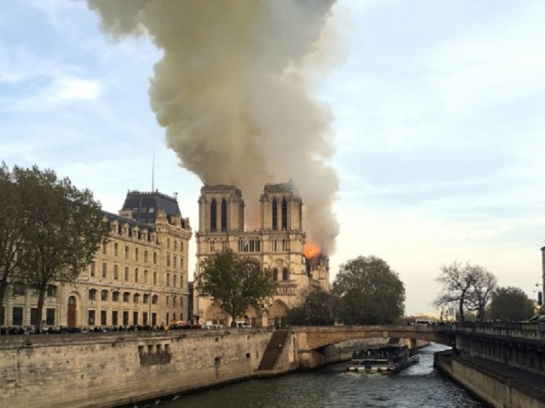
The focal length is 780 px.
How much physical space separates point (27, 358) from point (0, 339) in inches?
113

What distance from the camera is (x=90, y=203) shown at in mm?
77000

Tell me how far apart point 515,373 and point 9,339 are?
1572 inches

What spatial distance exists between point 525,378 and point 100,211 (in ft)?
144

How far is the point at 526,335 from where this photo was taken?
63.0m

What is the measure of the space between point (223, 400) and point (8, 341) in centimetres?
2500

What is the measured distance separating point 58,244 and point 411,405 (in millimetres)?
35130

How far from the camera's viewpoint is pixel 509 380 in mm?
55750

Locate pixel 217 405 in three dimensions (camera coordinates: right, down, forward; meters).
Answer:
(-4.95, 18.00, 69.75)

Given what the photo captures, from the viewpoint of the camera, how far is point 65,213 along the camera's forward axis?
72.6m

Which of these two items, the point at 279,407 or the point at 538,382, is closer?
the point at 538,382

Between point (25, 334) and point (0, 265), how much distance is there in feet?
28.2

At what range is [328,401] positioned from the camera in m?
75.2

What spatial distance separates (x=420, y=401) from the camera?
243ft

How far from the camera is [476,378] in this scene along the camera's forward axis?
7350cm

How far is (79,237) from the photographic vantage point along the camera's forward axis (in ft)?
244

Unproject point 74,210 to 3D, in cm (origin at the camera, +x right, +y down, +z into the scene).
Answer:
(-1885, 64, 7425)

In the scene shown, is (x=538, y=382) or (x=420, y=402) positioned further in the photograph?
(x=420, y=402)

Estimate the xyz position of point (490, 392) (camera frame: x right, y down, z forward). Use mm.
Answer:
(17999, 15614, 64625)

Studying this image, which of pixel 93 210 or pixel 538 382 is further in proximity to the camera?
pixel 93 210

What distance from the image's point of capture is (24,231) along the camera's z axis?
67.4 m
